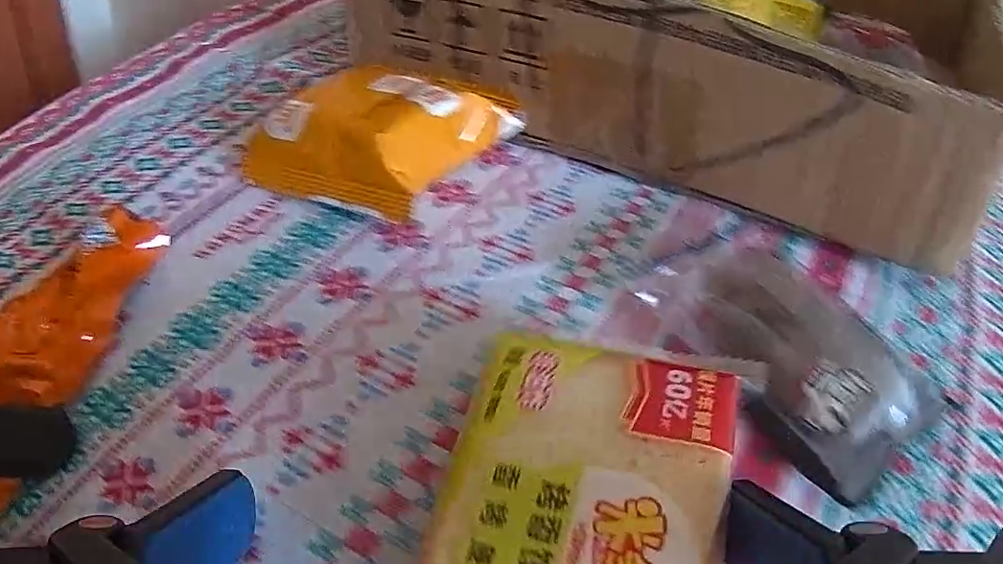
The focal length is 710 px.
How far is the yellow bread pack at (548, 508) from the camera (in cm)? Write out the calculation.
Actual size: about 5.7 cm
Endpoints: (435, 498), (724, 525)
Size in the image = sqrt((724 - 435)^2 + (525 - 498)^2) = 290 px
Distance = focal length * actual size / size in the image = 710 * 5.7 / 290 = 14.0 cm
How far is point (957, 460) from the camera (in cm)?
16.2
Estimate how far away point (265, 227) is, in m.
0.226
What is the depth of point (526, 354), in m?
0.159
